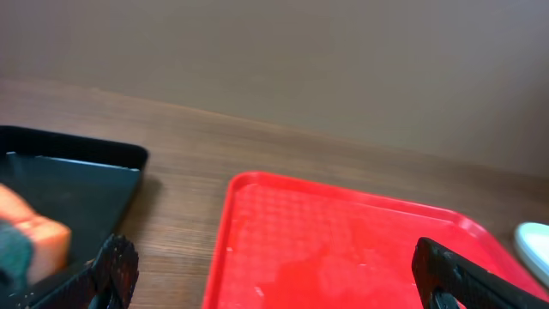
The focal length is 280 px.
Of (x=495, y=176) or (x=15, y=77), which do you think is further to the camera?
(x=495, y=176)

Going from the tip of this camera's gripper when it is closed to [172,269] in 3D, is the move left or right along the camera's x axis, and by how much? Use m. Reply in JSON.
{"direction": "left", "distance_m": 0.098}

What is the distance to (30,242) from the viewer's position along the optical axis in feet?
0.678

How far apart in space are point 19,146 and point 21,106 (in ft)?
0.517

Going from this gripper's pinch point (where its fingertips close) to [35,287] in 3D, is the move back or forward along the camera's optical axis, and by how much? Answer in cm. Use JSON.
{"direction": "back", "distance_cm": 3.4}

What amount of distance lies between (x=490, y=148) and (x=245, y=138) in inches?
25.35

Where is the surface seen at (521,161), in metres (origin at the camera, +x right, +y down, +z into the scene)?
(0.672, 0.017, 0.750)

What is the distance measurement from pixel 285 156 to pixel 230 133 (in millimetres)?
116

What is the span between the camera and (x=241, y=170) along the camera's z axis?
440 millimetres

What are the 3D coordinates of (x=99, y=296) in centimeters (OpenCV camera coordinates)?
(-5.0, 4.0, 7.9)

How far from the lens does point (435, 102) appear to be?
634 millimetres

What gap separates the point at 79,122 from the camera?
440 mm

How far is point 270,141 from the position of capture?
1.802ft

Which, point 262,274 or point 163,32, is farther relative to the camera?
point 163,32

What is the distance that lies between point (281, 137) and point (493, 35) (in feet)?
1.578

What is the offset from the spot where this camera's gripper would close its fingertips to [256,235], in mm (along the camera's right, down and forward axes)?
(-21, 60, 231)

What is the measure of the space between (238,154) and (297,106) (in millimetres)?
205

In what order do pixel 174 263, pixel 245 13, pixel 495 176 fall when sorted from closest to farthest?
pixel 174 263, pixel 245 13, pixel 495 176

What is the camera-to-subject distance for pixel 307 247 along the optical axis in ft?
1.086

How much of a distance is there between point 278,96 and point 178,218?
14.13 inches

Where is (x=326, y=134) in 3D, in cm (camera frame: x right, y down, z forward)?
(11.9, -4.9, 64.9)

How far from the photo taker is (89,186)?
323 millimetres

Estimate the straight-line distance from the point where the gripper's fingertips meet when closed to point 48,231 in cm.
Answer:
21.6

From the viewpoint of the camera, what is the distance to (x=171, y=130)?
0.488 meters

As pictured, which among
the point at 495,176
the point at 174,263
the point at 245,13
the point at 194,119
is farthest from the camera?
the point at 495,176

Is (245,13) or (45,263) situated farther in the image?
(245,13)

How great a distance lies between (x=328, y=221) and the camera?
0.380m
